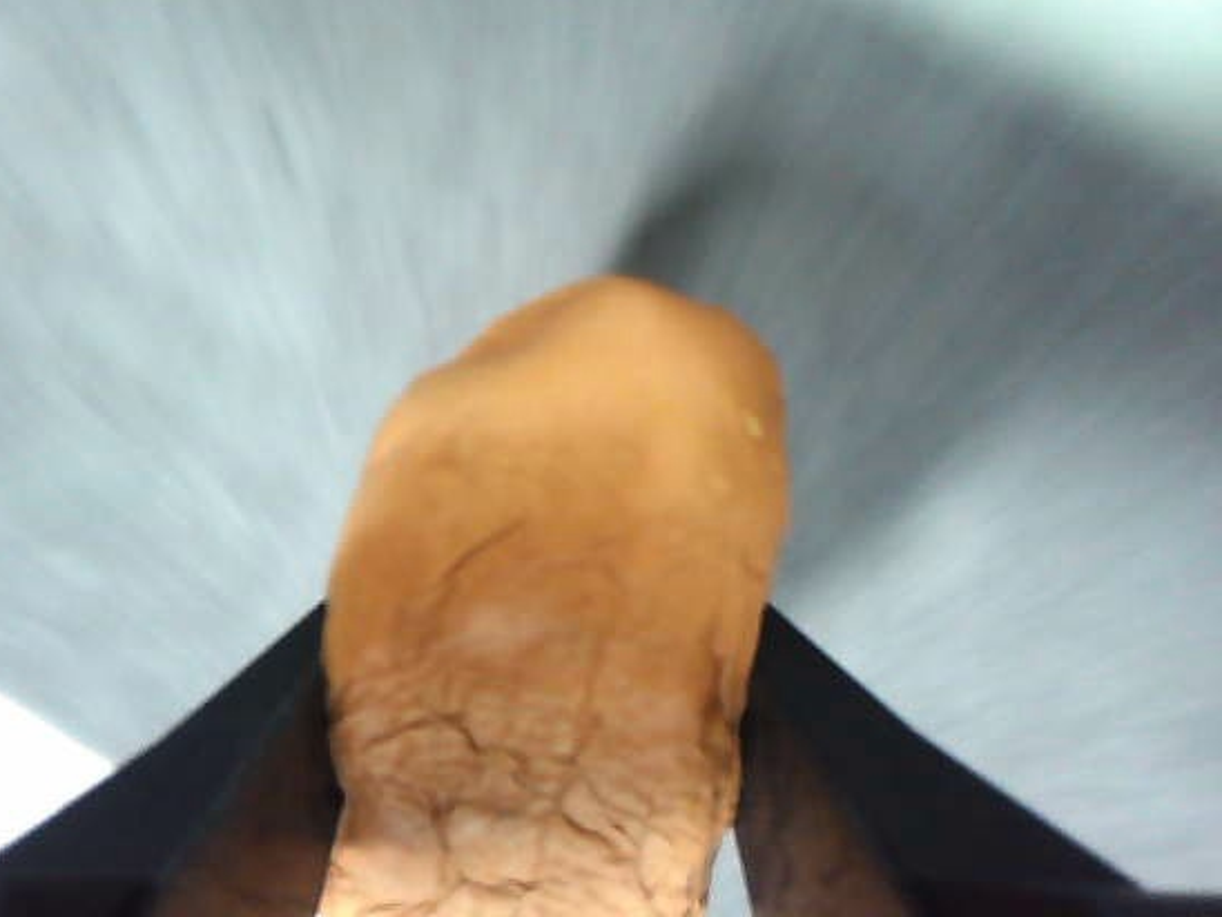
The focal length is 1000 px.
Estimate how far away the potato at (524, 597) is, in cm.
9.6
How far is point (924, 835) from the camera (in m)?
0.071
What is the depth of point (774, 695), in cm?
9.3
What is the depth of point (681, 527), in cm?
9.2
